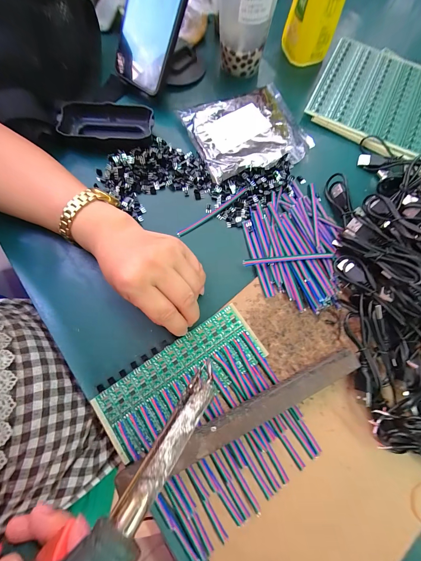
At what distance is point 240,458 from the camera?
0.711 feet

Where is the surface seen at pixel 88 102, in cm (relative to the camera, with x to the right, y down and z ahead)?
(-14.8, -21.8, 30.5)

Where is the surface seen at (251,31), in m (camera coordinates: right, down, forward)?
(0.053, -0.315, 0.311)

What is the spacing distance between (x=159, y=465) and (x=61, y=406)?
0.24 metres

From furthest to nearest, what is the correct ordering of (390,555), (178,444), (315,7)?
1. (315,7)
2. (390,555)
3. (178,444)

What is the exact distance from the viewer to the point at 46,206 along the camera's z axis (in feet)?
0.82

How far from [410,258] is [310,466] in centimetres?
21.8

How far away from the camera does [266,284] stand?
264 mm

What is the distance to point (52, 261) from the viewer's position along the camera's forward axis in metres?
0.28

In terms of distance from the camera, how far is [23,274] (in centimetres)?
27.7

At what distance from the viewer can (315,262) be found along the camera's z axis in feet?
0.86

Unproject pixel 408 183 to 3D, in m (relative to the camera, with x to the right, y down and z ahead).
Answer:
(0.228, -0.111, 0.274)

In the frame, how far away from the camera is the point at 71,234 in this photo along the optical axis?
0.804 ft

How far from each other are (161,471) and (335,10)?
0.52 metres

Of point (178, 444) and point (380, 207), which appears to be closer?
point (178, 444)

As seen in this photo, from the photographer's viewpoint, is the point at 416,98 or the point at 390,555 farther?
the point at 416,98

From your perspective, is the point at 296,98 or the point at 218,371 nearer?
the point at 218,371

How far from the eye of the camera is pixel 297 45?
34.5 cm

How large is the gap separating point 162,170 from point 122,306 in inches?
6.97

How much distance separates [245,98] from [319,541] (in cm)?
47.7

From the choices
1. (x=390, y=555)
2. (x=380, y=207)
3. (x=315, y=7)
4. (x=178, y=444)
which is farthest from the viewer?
(x=315, y=7)

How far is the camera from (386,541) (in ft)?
0.65

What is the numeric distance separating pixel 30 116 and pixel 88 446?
0.42 meters
